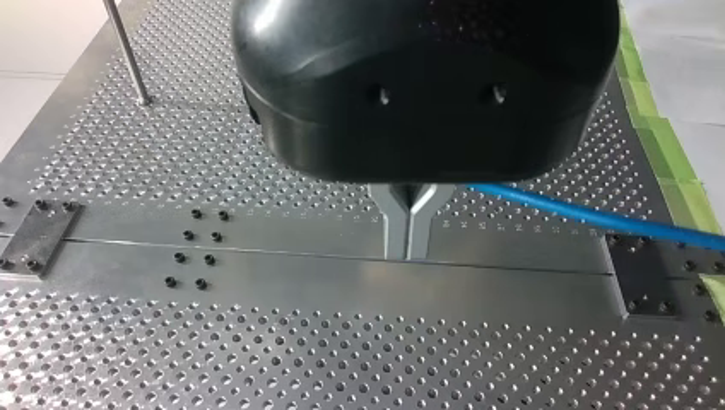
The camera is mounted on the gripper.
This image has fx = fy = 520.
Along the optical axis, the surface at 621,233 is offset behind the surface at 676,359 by 9.1 cm.
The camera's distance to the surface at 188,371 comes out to 45.9 cm.
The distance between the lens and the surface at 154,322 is 48.9 cm.
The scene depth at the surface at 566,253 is 55.3 cm.
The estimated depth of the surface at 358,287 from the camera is 52.0 cm.
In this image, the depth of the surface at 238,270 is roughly 53.0 cm.
